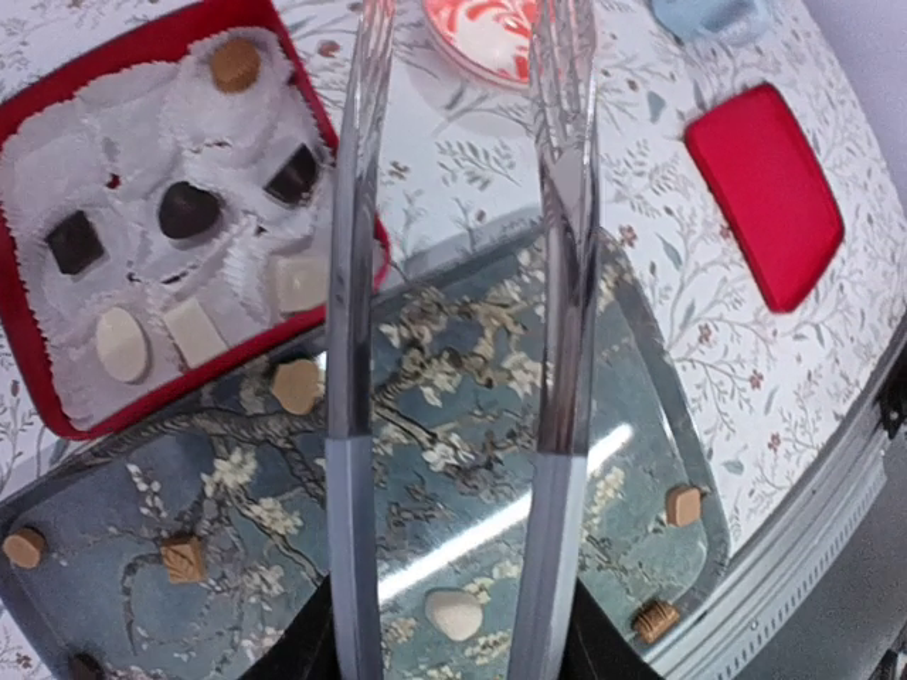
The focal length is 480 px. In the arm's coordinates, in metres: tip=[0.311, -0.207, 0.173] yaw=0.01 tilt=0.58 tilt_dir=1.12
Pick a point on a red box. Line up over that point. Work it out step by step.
Red box: at (159, 41)
Where the gripper would land: (365, 450)
Error right in the picture ~ -0.127 m
Error up in the picture ~ 0.218 m
Picture right, in the arm's axes = (cos(yaw), sin(yaw)) = (cos(0.01), sin(0.01)) = (1.000, 0.010)
Picture up, in the arm's axes = (-sin(yaw), cos(yaw)) = (-0.010, 1.000)
Move = error right * picture right + error up * picture up = -0.127 * (1.000, 0.010) + 0.218 * (-0.010, 1.000) = (-0.129, 0.217) m
Goal = tip + move = (0.311, -0.207) + (-0.129, 0.217) = (0.182, 0.010) m
Length of the move = sqrt((-0.129)**2 + 0.217**2) = 0.252 m
Lined up already (within 0.02 m)? 0.252 >= 0.02, so no
